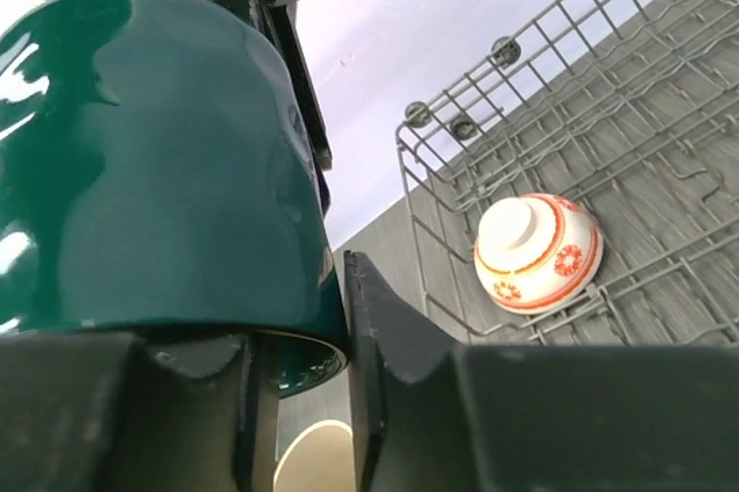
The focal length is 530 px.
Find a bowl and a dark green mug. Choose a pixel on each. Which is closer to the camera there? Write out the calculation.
Bowl: at (539, 239), depth ≈ 42.9 cm
Dark green mug: at (131, 190), depth ≈ 9.8 cm
Depths: 9.8 < 42.9
Closer to the camera: dark green mug
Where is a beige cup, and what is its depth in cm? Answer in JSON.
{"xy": [313, 489], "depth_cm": 37.2}
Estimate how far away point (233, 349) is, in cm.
7.7
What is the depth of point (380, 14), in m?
0.651
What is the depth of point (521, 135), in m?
0.605
